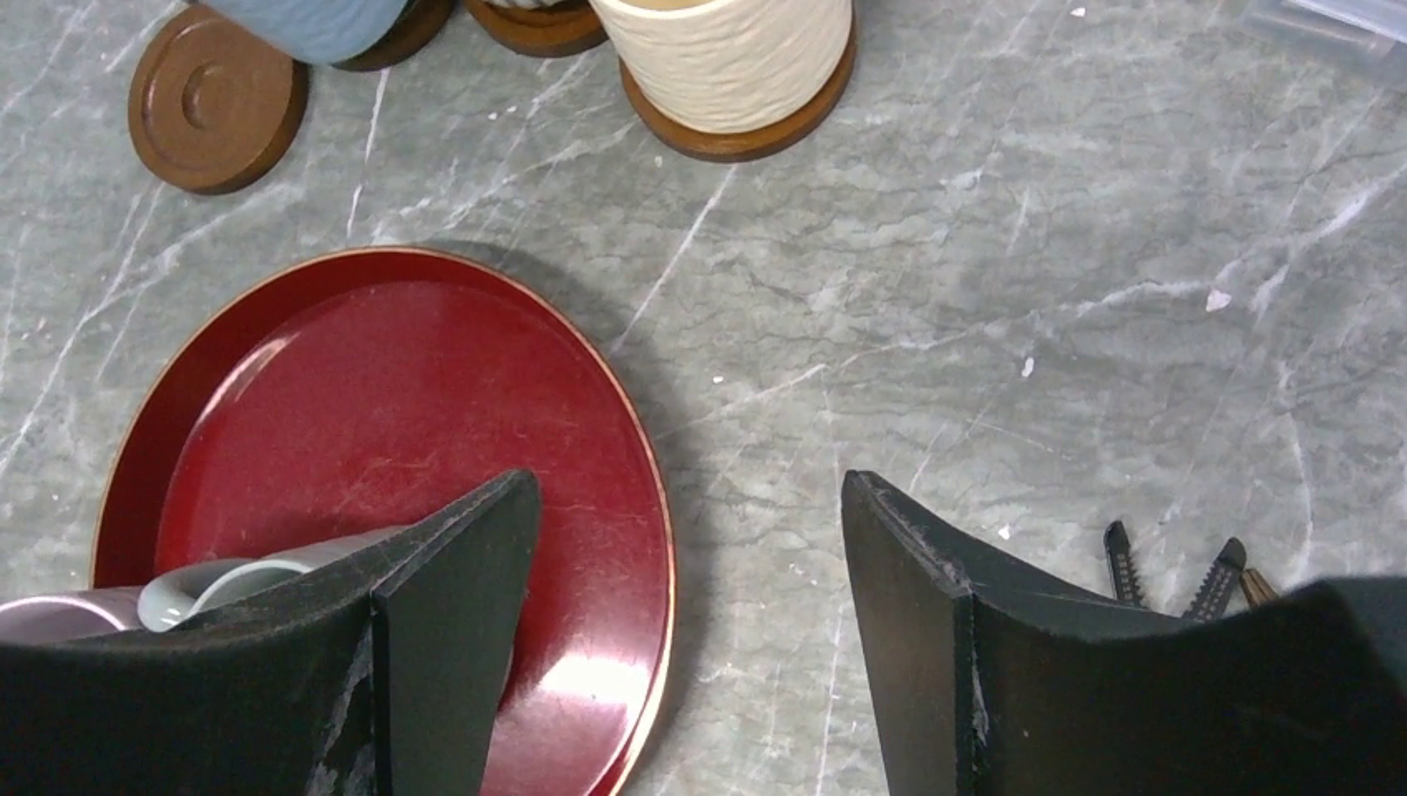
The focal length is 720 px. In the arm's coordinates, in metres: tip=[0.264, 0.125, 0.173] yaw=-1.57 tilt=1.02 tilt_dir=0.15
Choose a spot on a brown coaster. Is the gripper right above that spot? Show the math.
Brown coaster: at (218, 100)
Going straight down, the gripper lands at: (798, 489)
Error right in the picture ≈ -0.315 m
Error up in the picture ≈ 0.212 m
Picture right, in the arm's axes = (cos(yaw), sin(yaw)) = (cos(-1.57), sin(-1.57)) = (0.001, -1.000)
Picture up, in the arm's axes = (-sin(yaw), cos(yaw)) = (1.000, 0.001)
Move = error right × picture right + error up × picture up = -0.315 × (0.001, -1.000) + 0.212 × (1.000, 0.001) = (0.212, 0.315) m
Target = tip + move = (0.264, 0.125) + (0.212, 0.315) = (0.476, 0.440) m
Length of the move = √(0.212² + 0.315²) = 0.380 m
Lined up (within 0.02 m)? 0.380 ≥ 0.02, so no
